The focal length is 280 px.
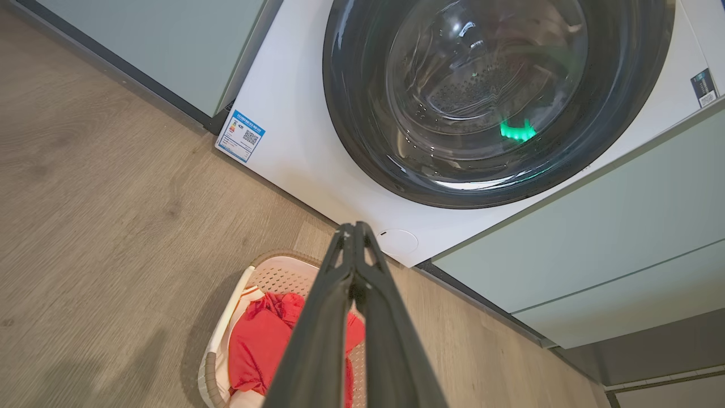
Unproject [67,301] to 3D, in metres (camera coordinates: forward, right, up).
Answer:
(0.344, -0.389, -0.140)

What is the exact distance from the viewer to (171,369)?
0.380 m

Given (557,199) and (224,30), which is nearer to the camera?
(224,30)

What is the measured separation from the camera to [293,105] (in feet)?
1.675

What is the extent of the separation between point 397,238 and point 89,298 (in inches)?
23.40

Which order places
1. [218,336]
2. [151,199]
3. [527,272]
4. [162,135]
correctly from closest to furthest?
[218,336]
[151,199]
[162,135]
[527,272]

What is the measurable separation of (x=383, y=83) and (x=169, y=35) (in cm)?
38.2

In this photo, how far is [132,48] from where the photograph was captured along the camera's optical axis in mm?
492

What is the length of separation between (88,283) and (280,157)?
1.220 ft

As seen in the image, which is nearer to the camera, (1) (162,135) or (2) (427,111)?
(2) (427,111)

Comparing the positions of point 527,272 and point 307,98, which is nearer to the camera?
point 307,98

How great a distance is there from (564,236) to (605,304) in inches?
17.67

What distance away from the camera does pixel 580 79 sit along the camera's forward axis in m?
0.414

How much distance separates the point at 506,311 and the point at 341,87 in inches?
37.51

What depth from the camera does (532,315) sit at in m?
0.974

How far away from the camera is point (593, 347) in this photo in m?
1.126

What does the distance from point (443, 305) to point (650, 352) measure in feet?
3.409

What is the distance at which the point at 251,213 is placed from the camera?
0.612 m

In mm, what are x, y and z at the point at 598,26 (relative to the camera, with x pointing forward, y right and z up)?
(361, 325, 232)

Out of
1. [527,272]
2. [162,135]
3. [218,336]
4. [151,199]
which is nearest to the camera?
[218,336]

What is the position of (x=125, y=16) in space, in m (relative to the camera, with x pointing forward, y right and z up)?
(0.453, -0.406, 0.311)

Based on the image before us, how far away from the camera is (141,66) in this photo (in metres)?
0.516

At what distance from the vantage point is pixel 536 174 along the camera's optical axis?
0.503 m
